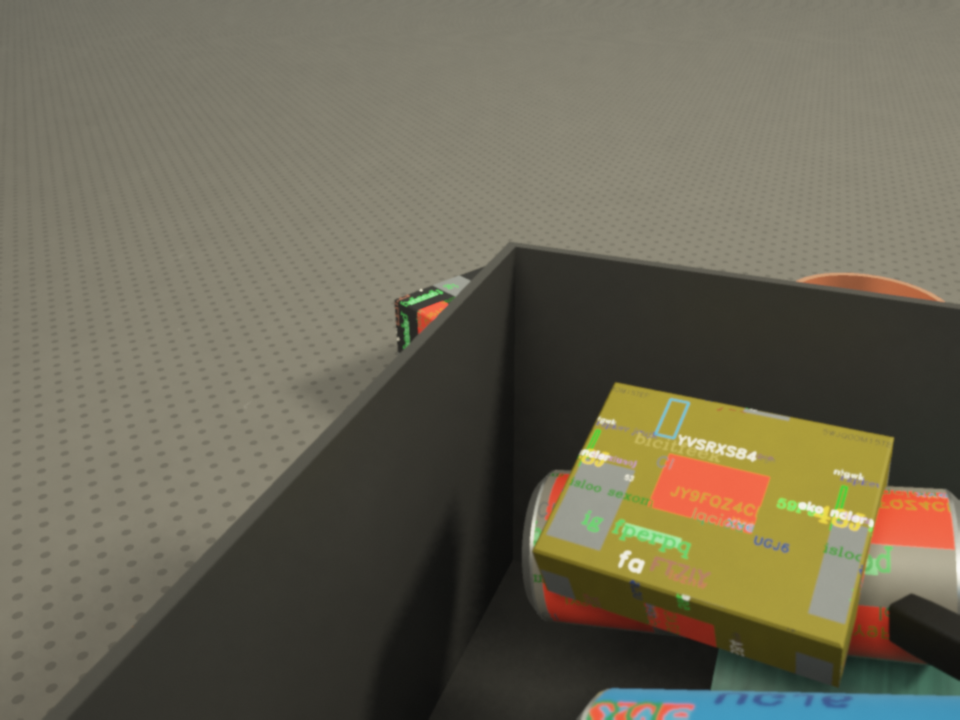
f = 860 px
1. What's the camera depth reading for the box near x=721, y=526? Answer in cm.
25.4cm
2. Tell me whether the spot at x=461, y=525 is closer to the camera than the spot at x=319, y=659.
nope
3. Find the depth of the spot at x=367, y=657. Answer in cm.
28.0cm
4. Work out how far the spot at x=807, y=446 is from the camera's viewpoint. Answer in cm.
26.5cm
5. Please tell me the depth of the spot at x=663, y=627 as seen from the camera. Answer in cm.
26.2cm
